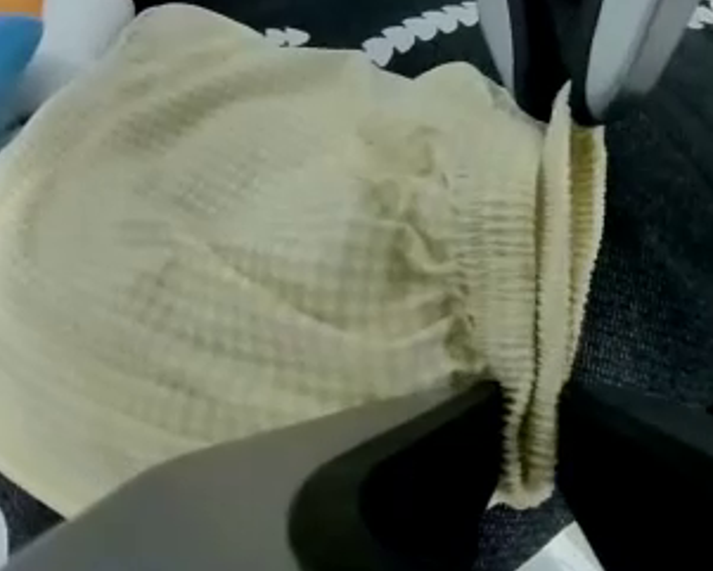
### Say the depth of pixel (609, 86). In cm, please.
6.8 cm.

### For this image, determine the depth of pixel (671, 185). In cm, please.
11.7 cm.

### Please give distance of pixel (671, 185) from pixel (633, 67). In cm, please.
9.6 cm.

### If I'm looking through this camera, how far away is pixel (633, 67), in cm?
6.1 cm.

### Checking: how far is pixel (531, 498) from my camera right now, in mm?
100 mm.

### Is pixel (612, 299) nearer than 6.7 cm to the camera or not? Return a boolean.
False

